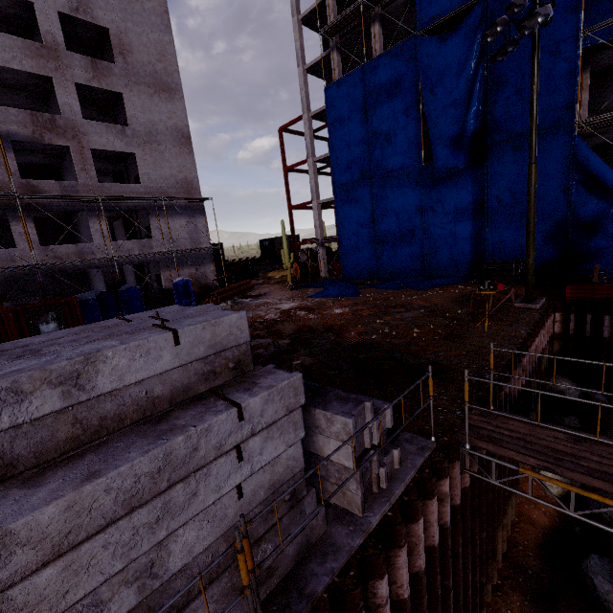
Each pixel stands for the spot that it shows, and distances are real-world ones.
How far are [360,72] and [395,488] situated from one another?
27.3 meters

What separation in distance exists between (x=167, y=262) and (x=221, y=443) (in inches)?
974

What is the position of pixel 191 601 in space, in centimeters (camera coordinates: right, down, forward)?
(-102, 262, 272)

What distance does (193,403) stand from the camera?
3.14 m

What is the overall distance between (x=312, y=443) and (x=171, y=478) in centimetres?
229

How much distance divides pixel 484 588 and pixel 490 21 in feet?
82.7

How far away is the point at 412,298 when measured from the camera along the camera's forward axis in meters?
17.4

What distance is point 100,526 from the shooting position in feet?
7.22

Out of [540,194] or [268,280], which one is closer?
[540,194]

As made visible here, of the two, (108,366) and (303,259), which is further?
(303,259)

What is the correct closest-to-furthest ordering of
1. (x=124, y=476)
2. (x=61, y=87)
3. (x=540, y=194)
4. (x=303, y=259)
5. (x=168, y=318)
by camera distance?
1. (x=124, y=476)
2. (x=168, y=318)
3. (x=540, y=194)
4. (x=61, y=87)
5. (x=303, y=259)

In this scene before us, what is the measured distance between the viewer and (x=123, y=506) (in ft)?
7.54

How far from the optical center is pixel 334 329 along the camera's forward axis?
43.8 feet

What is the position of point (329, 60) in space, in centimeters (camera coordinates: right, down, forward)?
(212, -2218, 2767)

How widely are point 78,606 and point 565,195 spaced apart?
22530 mm

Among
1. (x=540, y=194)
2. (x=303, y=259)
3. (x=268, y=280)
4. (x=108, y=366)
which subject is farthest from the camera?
(x=303, y=259)

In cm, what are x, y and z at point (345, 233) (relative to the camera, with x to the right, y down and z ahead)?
(342, -645, 2700)

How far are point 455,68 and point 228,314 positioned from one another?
75.0 feet

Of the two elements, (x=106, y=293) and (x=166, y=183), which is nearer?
(x=106, y=293)

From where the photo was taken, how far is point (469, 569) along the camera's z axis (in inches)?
250

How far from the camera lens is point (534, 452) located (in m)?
4.91

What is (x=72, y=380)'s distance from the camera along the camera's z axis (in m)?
2.52

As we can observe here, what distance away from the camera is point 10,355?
114 inches
